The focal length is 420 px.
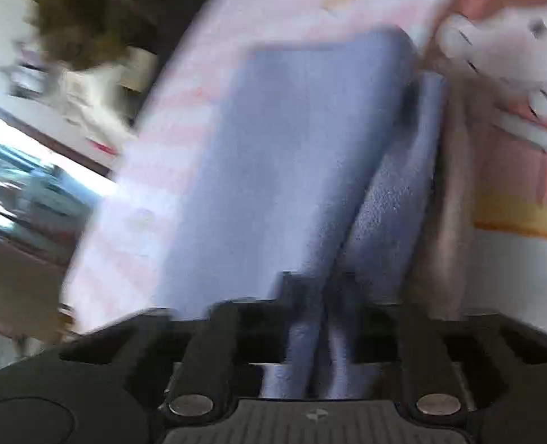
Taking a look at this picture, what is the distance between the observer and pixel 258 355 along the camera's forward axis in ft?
0.306

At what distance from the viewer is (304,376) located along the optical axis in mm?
127

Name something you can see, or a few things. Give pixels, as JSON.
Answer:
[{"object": "lavender cloth", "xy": [306, 146]}]

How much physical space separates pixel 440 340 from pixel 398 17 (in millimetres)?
296

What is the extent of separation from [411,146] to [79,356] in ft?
0.401

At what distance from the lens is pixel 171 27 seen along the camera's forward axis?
0.640 meters

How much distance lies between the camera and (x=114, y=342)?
81 mm

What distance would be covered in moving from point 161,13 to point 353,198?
629 mm

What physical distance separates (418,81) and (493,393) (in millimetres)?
122

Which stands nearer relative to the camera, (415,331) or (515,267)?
(415,331)

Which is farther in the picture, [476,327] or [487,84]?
[487,84]

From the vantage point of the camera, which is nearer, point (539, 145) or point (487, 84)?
point (539, 145)

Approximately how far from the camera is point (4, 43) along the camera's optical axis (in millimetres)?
2112

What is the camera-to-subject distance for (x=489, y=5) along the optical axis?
0.741ft

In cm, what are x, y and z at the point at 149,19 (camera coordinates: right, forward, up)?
(-21.6, 62.8, 33.3)

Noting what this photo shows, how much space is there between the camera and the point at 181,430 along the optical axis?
0.179 feet

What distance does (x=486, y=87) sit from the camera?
0.208 m

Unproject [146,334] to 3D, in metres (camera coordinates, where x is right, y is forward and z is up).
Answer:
(-0.026, 0.083, -0.024)
